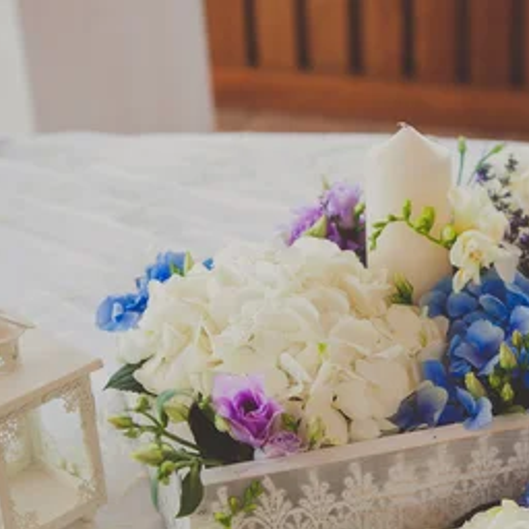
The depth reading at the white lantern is 117 cm.
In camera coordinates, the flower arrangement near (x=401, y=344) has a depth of 114 cm.
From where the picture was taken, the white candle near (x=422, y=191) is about 119 cm away.
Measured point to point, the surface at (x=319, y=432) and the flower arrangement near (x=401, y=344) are 8 cm apart.
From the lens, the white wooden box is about 114 cm away.
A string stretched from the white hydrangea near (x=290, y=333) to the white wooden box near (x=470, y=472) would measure 13 cm.
